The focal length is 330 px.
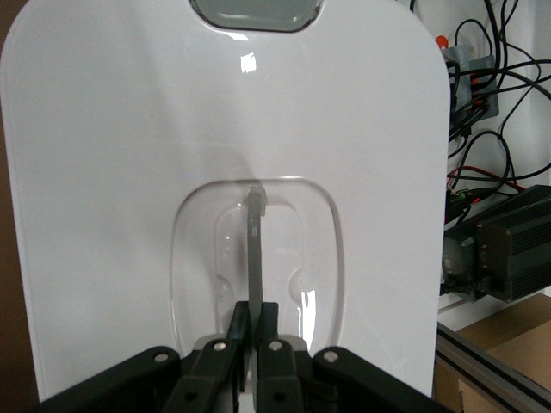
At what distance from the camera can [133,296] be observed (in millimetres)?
183

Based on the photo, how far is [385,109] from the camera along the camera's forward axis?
198mm

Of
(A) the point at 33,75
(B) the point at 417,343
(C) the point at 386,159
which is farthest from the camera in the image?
(B) the point at 417,343

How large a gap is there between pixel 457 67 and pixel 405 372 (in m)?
0.427

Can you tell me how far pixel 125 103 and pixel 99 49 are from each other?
0.089ft

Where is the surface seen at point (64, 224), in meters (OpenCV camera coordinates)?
(-0.110, 0.007, 0.169)

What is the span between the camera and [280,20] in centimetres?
18.0

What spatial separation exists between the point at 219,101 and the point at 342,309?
0.479 feet

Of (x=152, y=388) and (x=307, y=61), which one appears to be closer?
(x=152, y=388)

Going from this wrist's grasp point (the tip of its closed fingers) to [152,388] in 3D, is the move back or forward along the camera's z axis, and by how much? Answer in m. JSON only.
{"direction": "back", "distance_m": 0.060}

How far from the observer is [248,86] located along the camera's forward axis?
18.0 centimetres

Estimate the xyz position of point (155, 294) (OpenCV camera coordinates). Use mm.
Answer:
(-69, 47, 186)

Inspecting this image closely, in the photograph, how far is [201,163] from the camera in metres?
0.181

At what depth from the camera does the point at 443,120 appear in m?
0.206

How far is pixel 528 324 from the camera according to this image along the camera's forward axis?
0.623m

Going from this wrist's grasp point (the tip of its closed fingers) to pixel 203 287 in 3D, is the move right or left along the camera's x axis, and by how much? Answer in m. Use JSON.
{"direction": "left", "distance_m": 0.033}

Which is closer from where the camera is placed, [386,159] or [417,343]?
[386,159]

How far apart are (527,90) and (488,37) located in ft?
0.416

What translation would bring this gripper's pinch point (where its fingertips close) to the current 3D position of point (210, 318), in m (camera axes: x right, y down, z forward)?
(-0.029, 0.001, 0.031)

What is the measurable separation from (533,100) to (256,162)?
618 mm

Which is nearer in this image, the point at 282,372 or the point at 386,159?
the point at 282,372

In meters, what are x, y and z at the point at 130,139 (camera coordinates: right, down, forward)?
(-0.076, -0.036, 0.170)

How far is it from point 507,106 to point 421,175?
487 millimetres

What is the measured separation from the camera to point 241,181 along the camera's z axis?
0.618 feet

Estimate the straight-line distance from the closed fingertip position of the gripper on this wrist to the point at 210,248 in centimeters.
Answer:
5.6

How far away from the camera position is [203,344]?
12.9 cm

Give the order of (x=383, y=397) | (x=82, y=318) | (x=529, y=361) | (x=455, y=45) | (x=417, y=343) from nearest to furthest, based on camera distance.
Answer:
(x=383, y=397) → (x=82, y=318) → (x=417, y=343) → (x=455, y=45) → (x=529, y=361)
